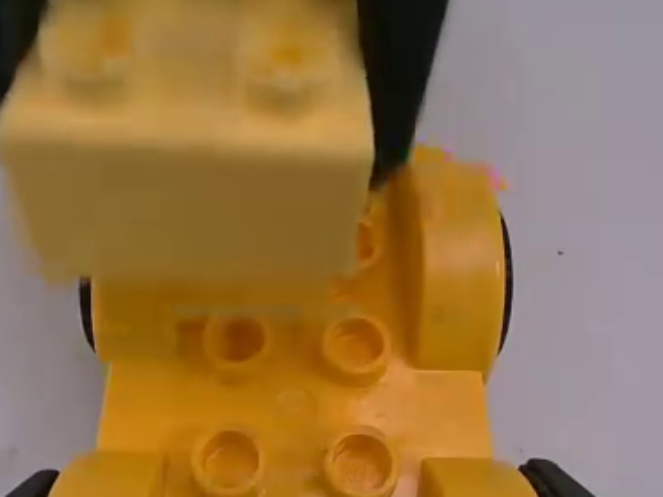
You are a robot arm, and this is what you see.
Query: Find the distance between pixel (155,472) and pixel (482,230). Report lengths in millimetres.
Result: approx. 53 mm
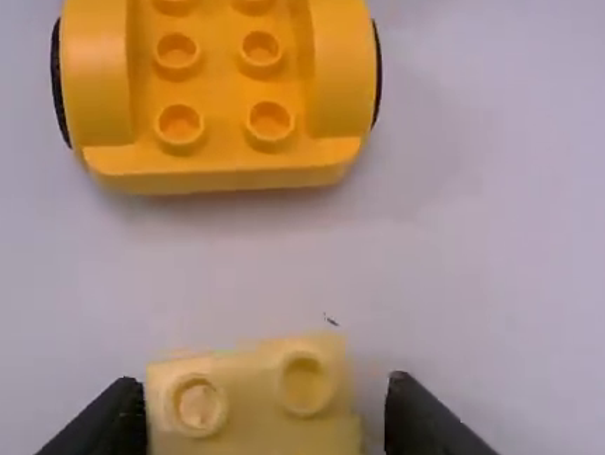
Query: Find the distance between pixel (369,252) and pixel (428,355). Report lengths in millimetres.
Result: approx. 24 mm
